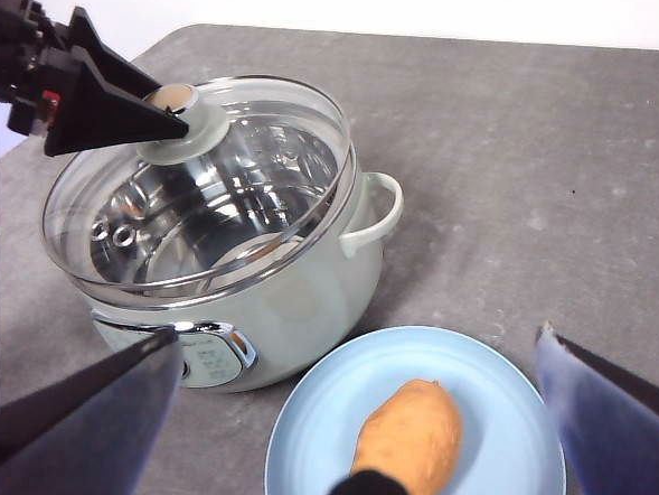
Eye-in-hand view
which direction should the robot hand go, and how much, to face the smooth golden-brown potato straight on
Report lengths in centimeters.
=> Correction is 3.1 centimetres right and 15.6 centimetres down.
How far ahead along the tool axis is the smooth golden-brown potato from the TCP? Report lengths in centimeters.
=> About 13.3 centimetres.
